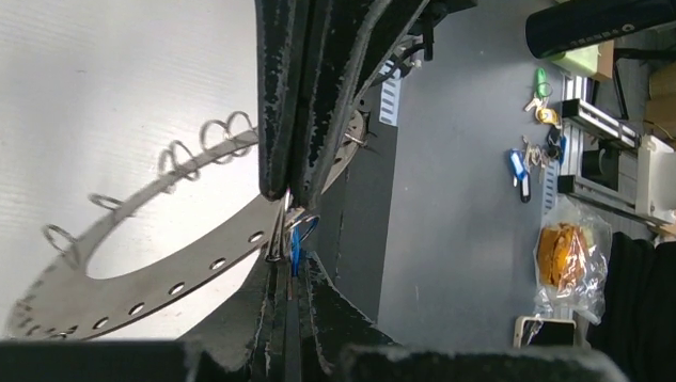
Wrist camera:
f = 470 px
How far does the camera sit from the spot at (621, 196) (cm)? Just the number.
88
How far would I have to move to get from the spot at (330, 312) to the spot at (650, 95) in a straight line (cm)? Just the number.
426
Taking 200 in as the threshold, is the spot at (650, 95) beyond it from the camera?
no
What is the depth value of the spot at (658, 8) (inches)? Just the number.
24
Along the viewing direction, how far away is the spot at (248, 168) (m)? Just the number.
0.41
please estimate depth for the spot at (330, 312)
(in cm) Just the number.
9
